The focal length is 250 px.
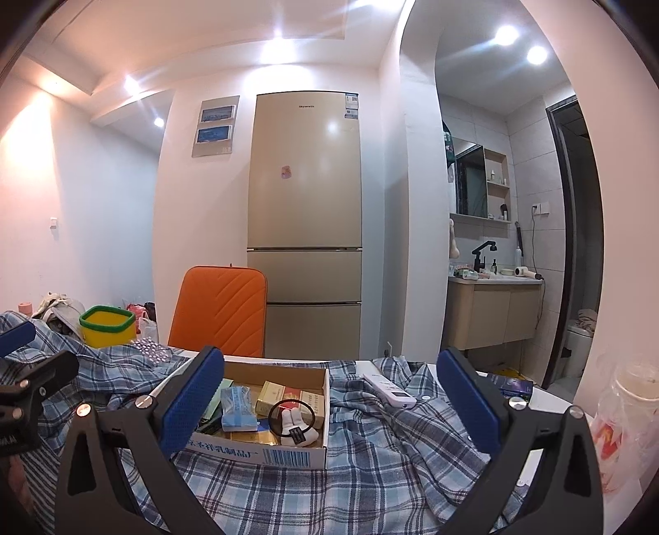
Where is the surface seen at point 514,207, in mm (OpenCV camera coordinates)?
(1575, -576, 1662)

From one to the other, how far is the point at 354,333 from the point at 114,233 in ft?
9.874

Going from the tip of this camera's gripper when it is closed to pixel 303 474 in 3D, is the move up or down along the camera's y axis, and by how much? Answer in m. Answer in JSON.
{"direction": "down", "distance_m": 0.174}

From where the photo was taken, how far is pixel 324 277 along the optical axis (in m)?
1.140

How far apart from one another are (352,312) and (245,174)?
3.832 ft

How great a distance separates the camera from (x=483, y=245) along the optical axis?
1.513 meters

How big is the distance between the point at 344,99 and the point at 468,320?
1.364 meters

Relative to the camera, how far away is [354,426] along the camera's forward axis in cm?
29.3

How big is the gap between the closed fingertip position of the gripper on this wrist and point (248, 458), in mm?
203

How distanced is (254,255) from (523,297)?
5.314ft

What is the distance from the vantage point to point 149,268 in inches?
115.14

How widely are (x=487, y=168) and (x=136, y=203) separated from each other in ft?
12.925

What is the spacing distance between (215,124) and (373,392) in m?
1.957

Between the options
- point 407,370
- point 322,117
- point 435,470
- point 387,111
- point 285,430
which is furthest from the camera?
point 387,111

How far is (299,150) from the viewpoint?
107.6 cm

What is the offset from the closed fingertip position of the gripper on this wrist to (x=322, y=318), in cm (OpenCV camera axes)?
(-3.0, 16.3, 102.8)

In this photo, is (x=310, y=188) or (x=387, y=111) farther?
(x=387, y=111)

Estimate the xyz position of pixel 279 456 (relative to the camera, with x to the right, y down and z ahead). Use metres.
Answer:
(-0.051, 0.189, 0.211)

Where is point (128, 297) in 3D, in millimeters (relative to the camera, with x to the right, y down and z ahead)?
(-2616, 290, 2544)

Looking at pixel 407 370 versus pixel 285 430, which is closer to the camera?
pixel 285 430

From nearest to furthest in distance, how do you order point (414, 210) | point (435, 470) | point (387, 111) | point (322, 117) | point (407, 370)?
point (435, 470), point (407, 370), point (322, 117), point (414, 210), point (387, 111)

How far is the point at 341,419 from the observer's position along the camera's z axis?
308 mm

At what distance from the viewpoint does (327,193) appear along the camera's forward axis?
110.4cm

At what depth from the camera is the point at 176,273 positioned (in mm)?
1615

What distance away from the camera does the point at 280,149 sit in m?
1.070

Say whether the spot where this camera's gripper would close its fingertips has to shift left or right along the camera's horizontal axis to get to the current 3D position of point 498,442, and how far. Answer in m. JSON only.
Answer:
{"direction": "right", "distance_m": 0.051}
